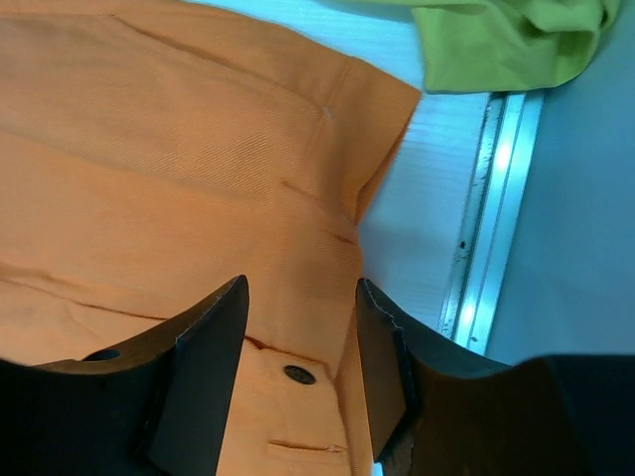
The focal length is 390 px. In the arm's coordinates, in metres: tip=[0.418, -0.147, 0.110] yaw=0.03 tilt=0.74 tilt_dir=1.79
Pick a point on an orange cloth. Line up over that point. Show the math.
Orange cloth: at (190, 148)
Spot straight below the gripper: (319, 263)
Gap right in the image ≈ -0.066 m
Gap up in the image ≈ 0.056 m
Image right, in the arm's axes = (cos(yaw), sin(yaw)) = (cos(0.03), sin(0.03)) = (1.000, 0.030)
Image up, in the arm's axes = (-sin(yaw), cos(yaw)) = (-0.030, 1.000)
Move = gap right · image right + gap up · image up = -0.066 · (1.000, 0.030) + 0.056 · (-0.030, 1.000) = (-0.068, 0.054) m
New position = tip + move = (0.418, -0.147) + (-0.068, 0.054) = (0.350, -0.093) m
Length of the move = √((-0.068)² + 0.054²) = 0.087 m
Lined up before moving (within 0.02 m)? 0.087 ≥ 0.02, so no
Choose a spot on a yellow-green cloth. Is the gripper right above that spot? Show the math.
Yellow-green cloth: at (483, 45)
Spot straight below the gripper: (319, 263)
Gap right in the image ≈ 0.076 m
Gap up in the image ≈ 0.108 m
Image right, in the arm's axes = (cos(yaw), sin(yaw)) = (cos(0.03), sin(0.03)) = (1.000, 0.030)
Image up, in the arm's axes = (-sin(yaw), cos(yaw)) = (-0.030, 1.000)
Move = gap right · image right + gap up · image up = 0.076 · (1.000, 0.030) + 0.108 · (-0.030, 1.000) = (0.073, 0.110) m
New position = tip + move = (0.418, -0.147) + (0.073, 0.110) = (0.491, -0.037) m
Length of the move = √(0.073² + 0.110²) = 0.132 m
Lined up (within 0.02 m)? 0.132 ≥ 0.02, so no
